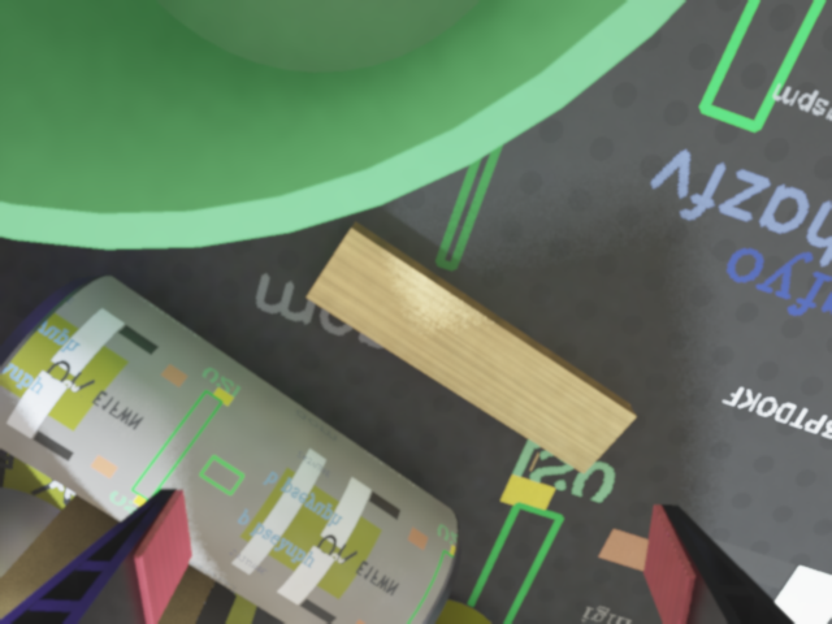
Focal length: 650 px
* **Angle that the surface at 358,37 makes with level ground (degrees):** 0
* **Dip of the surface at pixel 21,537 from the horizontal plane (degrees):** 89
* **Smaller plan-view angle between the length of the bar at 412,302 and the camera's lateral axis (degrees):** 34
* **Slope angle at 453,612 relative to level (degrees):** 90
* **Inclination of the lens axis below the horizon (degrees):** 70
